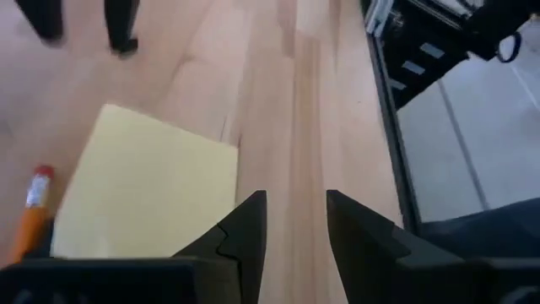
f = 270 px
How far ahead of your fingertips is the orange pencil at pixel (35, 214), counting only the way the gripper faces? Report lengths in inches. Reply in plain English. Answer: Measured along the approach axis, the fingertips are short of the orange pencil at pixel (35, 214) by 0.3 inches.
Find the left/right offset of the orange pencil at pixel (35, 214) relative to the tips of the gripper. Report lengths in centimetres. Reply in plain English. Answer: Relative to the jaws, the side-to-side position of the orange pencil at pixel (35, 214) is 11.7 centimetres to the left.
